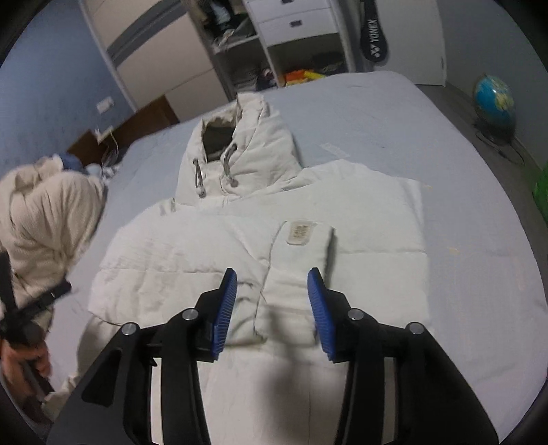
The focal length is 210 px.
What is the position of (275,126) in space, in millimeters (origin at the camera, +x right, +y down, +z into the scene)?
(4, -167, 337)

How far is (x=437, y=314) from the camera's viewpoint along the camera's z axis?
0.147 metres

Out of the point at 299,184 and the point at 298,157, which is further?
the point at 298,157

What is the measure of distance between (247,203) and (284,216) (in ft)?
0.206

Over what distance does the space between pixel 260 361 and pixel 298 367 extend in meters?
0.038

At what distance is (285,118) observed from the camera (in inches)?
20.74

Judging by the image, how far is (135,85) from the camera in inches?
49.59

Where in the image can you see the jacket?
(192,259)

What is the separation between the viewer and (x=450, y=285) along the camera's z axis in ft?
0.514

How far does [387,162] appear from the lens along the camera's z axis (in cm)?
30.2

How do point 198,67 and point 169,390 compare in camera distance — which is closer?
point 169,390

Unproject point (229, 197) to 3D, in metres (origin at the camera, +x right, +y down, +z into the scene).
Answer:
(-0.069, -0.041, 0.328)

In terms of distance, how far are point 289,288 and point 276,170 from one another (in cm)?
19.7

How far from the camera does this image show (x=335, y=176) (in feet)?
0.885

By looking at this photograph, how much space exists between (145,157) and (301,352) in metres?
1.042

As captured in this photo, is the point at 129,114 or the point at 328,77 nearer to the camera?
the point at 328,77

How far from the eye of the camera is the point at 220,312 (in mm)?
83

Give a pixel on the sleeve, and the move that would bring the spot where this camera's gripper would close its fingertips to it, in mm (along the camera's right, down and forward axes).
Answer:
(301, 274), offset (22, 4, 38)

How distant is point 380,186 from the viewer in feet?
0.728
